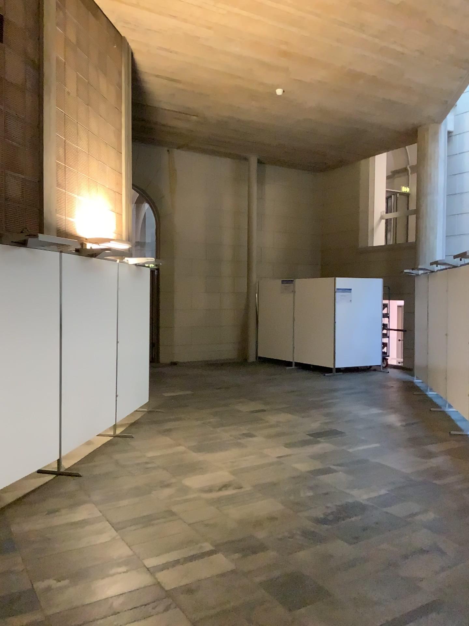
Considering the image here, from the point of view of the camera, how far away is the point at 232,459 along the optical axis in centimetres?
481

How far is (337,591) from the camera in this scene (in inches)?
108

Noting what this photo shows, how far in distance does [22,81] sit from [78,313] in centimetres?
204

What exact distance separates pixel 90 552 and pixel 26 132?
3.37 metres

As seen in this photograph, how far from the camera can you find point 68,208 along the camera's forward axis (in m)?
4.95

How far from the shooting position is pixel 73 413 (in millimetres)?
4738

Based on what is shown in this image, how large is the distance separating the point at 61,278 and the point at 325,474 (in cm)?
282

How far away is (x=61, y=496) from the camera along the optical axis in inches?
156

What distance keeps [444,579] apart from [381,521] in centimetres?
71

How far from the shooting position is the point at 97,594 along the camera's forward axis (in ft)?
8.86

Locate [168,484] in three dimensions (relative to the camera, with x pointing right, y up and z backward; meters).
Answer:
(-0.53, -1.44, -4.22)

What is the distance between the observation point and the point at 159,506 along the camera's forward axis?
12.4ft

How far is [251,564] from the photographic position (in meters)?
2.99

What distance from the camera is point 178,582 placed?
9.22 ft

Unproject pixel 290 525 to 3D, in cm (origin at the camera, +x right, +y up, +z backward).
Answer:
(38, -148, -350)

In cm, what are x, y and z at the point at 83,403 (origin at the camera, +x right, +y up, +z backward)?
(-143, -93, -494)
